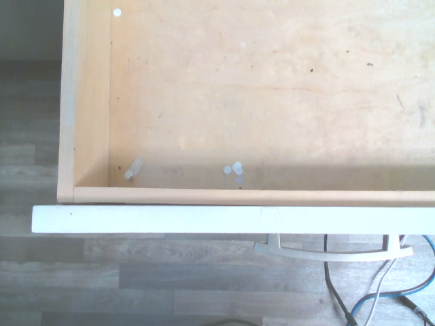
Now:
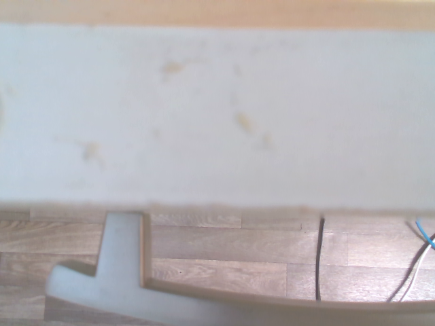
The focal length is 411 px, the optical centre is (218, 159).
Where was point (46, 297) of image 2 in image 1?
[120, 270]
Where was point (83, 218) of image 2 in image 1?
hidden
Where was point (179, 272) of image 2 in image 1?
[220, 250]
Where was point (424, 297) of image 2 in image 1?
[408, 266]
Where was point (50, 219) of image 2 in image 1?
hidden
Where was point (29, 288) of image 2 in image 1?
[106, 264]
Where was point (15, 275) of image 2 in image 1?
[95, 255]
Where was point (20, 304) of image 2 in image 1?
[100, 277]
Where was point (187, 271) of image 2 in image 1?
[226, 249]
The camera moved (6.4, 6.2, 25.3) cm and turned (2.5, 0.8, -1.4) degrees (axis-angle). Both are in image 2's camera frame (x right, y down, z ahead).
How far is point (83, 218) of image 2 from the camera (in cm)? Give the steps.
Match in image 1: hidden, so can't triangulate
Depth ≈ 87.3 cm
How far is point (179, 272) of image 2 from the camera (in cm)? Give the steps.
Match in image 1: (220, 250)
Lens distortion: small
Corrected for the turn = (220, 250) rotated by (-2.5, -0.8, 1.4) degrees = (212, 269)
Shift in x = 212 − 179 = 33 px
Pixels from centre = 212 − 218 = -6 px
Depth = (focal length × move right − pixels from centre × move ahead) / shift = (411 × 6.4 − (-6) × 25.3) / 33 = (2630.4 − (-151.8)) / 33 = 2782.2 / 33 = 84.3 cm
